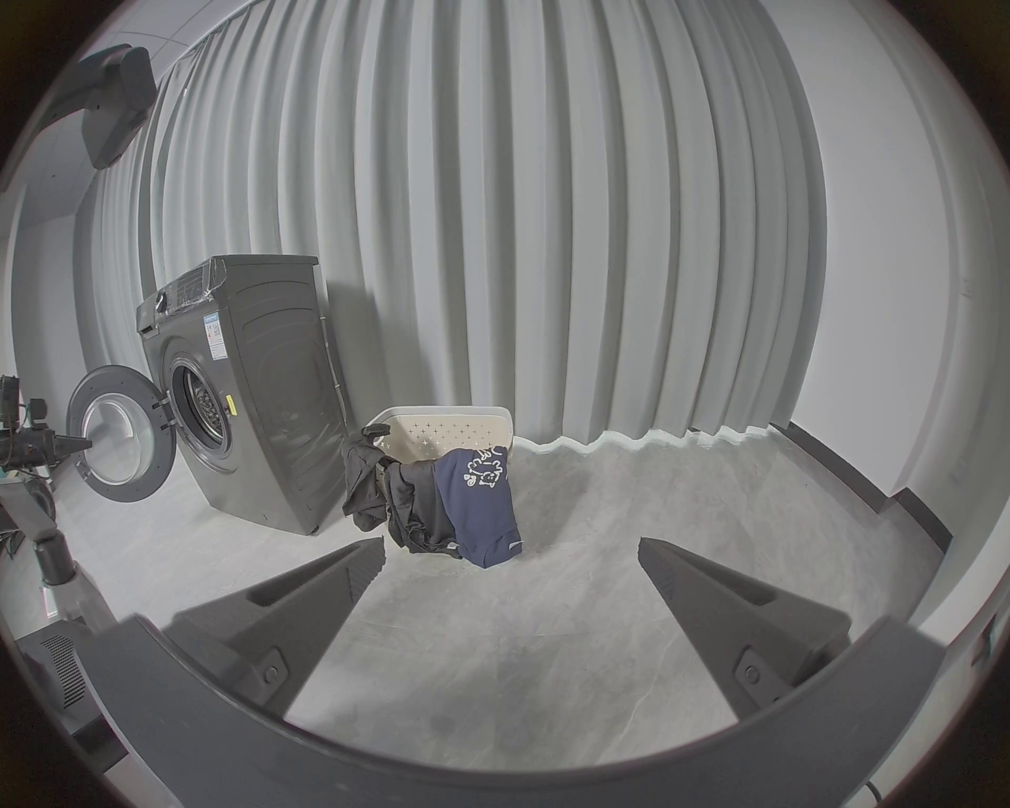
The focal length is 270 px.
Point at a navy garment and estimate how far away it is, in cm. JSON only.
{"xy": [471, 478], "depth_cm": 51.7}
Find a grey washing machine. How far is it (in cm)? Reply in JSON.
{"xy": [275, 363], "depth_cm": 61.5}
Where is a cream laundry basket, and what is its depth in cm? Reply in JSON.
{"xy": [422, 433], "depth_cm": 81.0}
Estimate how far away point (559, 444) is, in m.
1.214
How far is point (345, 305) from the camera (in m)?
0.950
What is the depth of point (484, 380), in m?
1.071
